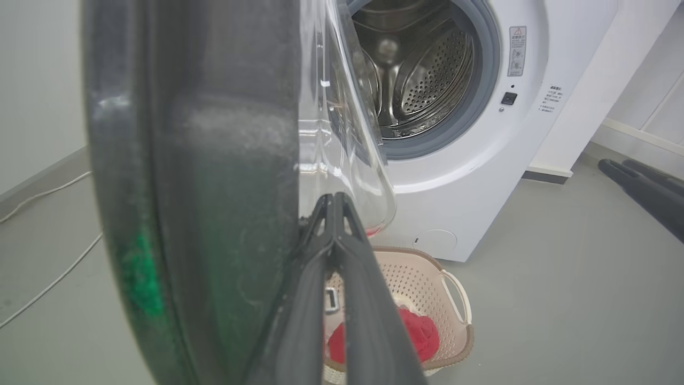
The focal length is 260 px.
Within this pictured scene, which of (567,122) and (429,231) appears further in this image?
(567,122)

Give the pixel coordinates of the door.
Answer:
(214, 161)

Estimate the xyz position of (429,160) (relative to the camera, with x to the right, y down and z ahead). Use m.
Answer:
(0.196, -0.053, 0.579)

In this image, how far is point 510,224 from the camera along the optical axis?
3.084ft

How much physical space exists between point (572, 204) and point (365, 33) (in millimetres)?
1110

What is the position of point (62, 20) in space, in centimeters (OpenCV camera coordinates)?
(-82.1, -48.3, 71.5)

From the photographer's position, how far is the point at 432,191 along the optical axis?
1.984ft

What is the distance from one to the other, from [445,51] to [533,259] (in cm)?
70.5

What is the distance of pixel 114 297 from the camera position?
57.7 cm

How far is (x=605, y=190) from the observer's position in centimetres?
122.1

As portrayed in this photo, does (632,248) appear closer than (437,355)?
No

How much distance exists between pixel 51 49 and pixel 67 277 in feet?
2.17

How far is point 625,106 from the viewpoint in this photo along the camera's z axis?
50.30 inches

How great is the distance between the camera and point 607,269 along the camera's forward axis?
80.9 centimetres

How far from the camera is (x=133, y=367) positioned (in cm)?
47.6

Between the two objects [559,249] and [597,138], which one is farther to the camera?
[597,138]

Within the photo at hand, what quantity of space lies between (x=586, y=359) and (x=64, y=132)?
5.347ft

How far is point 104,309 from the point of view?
552 millimetres
